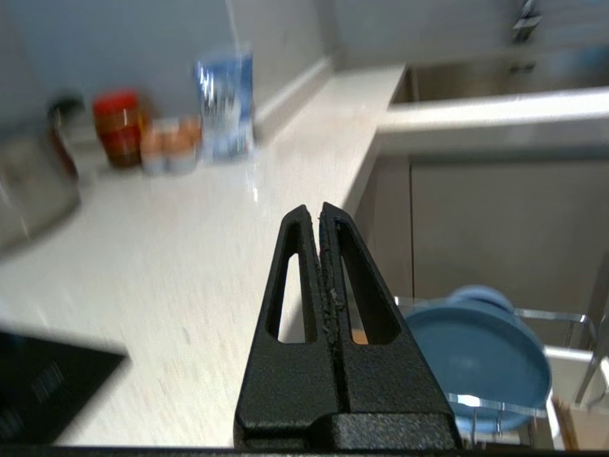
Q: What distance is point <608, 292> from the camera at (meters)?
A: 0.681
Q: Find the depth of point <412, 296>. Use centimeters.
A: 84.0
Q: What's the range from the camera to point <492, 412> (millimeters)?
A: 534
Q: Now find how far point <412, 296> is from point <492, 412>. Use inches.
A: 12.7
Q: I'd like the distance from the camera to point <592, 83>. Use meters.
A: 0.969
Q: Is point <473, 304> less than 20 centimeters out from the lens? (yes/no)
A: no
